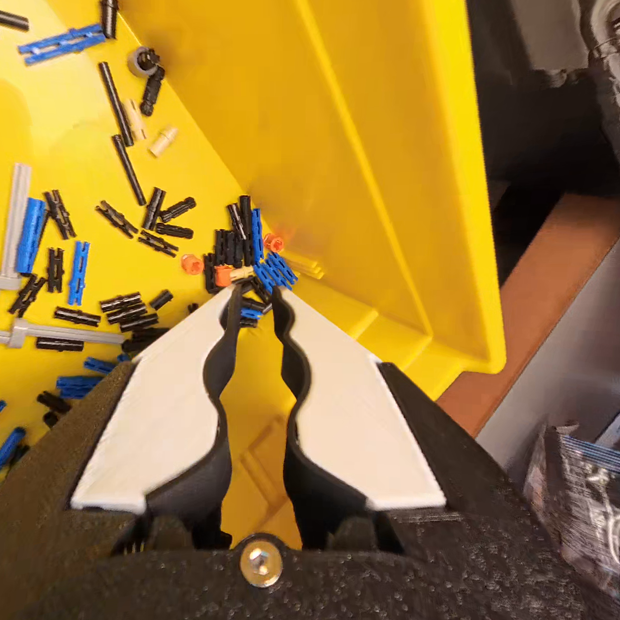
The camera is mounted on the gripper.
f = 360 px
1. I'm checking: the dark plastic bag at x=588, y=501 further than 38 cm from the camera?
No
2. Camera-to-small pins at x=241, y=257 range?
16.6 cm
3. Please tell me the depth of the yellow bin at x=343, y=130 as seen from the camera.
9.0 cm
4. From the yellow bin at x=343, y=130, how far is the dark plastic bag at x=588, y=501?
31.1 cm
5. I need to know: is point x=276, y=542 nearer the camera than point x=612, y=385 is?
Yes
